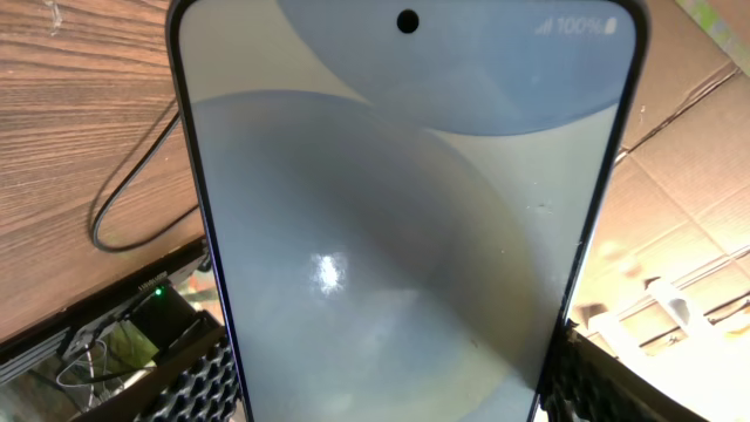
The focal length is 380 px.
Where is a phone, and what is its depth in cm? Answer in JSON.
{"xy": [410, 236], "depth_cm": 7.7}
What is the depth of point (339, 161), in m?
0.071
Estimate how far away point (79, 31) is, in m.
0.179
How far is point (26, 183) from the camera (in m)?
0.226
